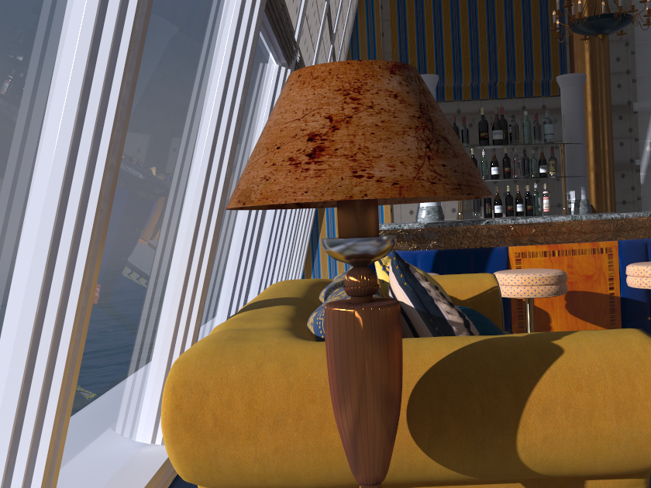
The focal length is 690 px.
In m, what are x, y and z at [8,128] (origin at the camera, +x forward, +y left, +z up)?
(18.89, 8.64, 3.16)

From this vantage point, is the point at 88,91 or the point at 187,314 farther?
the point at 187,314

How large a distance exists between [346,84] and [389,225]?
3.08m

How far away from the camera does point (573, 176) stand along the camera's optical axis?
549 cm

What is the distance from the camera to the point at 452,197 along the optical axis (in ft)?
4.21

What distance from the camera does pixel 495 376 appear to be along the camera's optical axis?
1.30m

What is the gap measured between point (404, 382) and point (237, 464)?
349 mm

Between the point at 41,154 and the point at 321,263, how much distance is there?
27.5 ft

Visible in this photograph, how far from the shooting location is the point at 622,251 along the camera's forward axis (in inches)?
163

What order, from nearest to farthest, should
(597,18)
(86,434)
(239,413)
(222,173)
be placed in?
(239,413), (86,434), (222,173), (597,18)

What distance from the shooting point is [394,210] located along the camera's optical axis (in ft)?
35.1

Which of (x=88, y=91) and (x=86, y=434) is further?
(x=86, y=434)

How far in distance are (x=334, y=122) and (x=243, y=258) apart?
148 inches

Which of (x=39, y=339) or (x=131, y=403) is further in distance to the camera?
(x=131, y=403)

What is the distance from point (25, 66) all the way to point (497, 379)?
2077cm

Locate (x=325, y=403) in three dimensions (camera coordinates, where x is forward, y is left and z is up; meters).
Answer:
(1.30, 0.00, -0.30)

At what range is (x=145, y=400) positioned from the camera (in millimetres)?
2636

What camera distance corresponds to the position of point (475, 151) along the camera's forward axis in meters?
5.39

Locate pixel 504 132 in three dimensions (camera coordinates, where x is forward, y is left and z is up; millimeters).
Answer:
(5263, -1380, 859)

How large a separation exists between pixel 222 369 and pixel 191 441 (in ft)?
0.47

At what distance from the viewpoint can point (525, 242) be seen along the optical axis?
4.05 metres

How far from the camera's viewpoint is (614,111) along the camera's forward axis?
34.5ft

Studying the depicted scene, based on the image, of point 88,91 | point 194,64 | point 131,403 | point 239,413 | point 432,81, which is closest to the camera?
point 239,413
